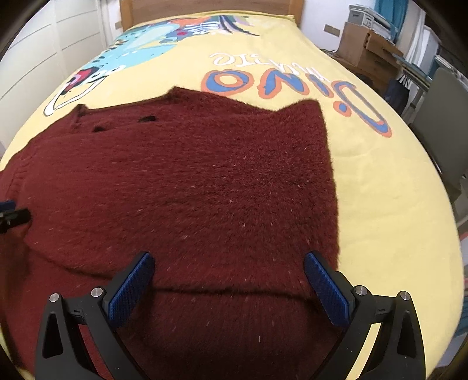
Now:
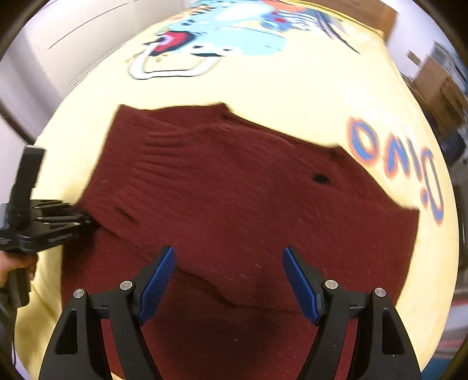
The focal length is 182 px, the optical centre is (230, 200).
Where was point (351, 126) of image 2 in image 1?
[210, 76]
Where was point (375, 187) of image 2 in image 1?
[227, 102]
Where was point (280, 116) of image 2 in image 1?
[128, 95]
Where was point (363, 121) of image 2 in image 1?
[231, 69]
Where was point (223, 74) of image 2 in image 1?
[100, 87]
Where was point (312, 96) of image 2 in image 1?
[172, 71]
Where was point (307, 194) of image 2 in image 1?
[127, 138]
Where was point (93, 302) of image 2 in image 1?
on the gripper
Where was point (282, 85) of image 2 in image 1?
[144, 75]
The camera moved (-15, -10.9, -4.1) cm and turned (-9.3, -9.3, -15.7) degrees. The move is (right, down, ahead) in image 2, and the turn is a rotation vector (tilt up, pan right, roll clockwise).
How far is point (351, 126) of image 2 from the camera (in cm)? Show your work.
Same point in image 1: (210, 76)
Lens distortion: too large to triangulate
Depth ≈ 25.3 cm
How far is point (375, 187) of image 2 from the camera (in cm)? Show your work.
Same point in image 1: (227, 102)
Lens distortion: too large to triangulate
Depth ≈ 19.7 cm
